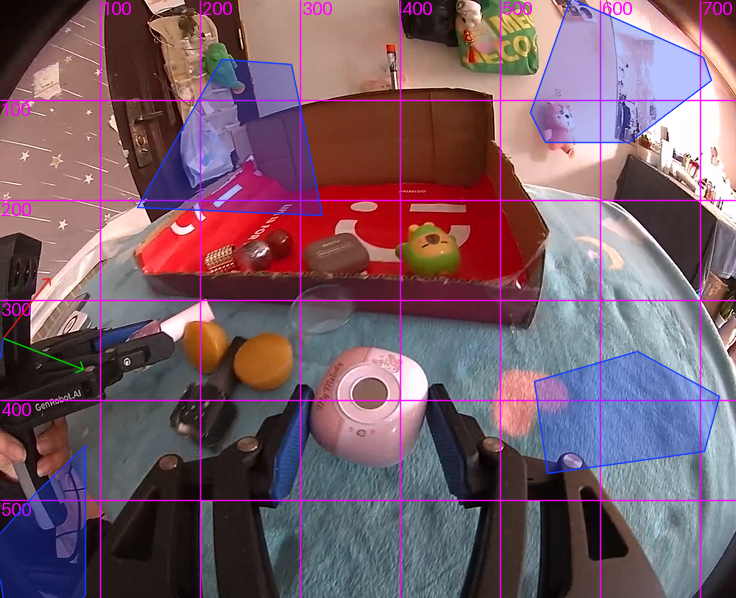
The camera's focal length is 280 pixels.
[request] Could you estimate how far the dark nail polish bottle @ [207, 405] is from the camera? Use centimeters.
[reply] About 13.2 cm
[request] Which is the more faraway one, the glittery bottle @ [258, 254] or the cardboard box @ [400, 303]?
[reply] The glittery bottle
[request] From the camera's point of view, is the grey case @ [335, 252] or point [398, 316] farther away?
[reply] The grey case @ [335, 252]
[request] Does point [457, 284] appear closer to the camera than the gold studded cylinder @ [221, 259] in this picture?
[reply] Yes
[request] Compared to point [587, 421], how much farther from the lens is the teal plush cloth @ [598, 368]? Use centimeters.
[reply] About 2.1 cm
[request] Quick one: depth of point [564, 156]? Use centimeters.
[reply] About 88.1 cm
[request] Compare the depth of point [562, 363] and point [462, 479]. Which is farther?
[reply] Point [562, 363]
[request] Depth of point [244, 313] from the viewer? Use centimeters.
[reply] About 21.0 cm
